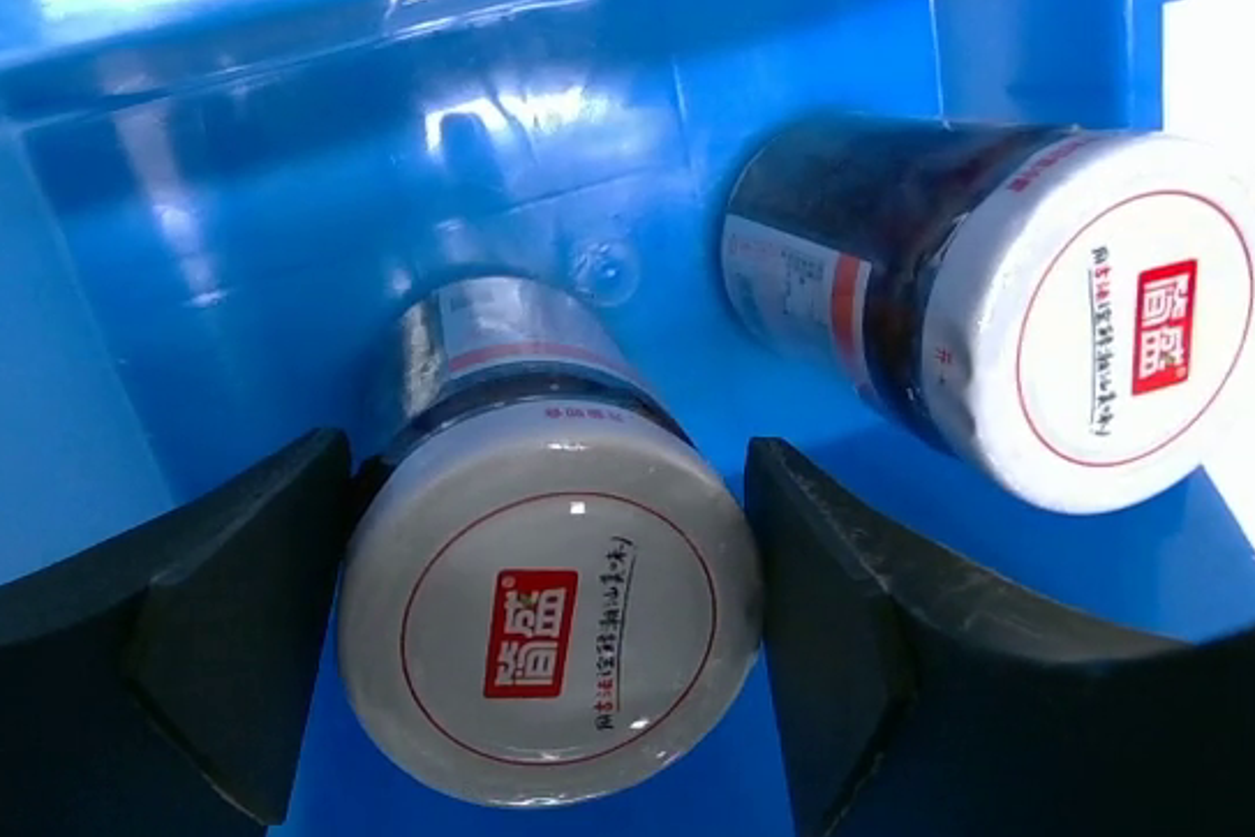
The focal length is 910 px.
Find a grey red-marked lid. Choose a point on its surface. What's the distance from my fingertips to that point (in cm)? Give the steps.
Where the fingertips would meet: pixel (546, 455), depth ≈ 14.9 cm
Grey red-marked lid: pixel (553, 588), depth ≈ 11.8 cm
Ahead = object depth - fingertip depth = 11.8 - 14.9 = -3.1 cm
Right of the fingertips ≈ 0.2 cm
Down from the fingertips ≈ 1.4 cm
Distance = √(ahead² + right² + down²) = √((-3.1)² + 0.2² + 1.4²) = 3.4 cm
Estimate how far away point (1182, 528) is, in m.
0.192
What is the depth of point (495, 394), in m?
0.129
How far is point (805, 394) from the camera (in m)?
0.241
